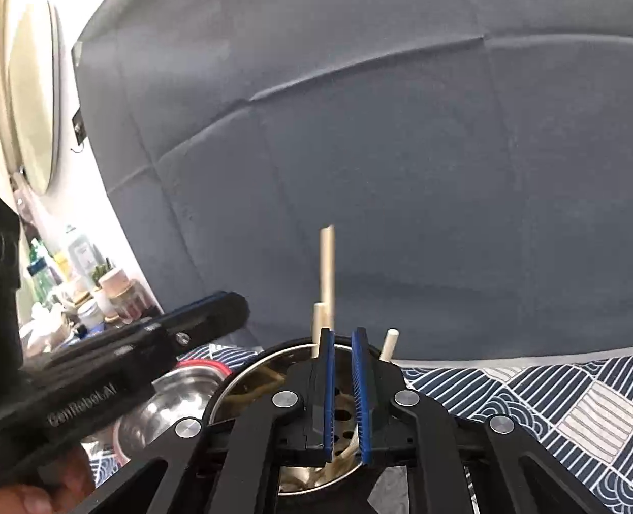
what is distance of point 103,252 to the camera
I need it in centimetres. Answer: 57.7
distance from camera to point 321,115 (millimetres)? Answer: 244
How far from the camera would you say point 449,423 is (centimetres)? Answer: 6.5
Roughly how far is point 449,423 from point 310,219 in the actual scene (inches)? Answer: 9.9
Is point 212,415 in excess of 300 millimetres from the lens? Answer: no
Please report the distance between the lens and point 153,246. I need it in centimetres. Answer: 46.1
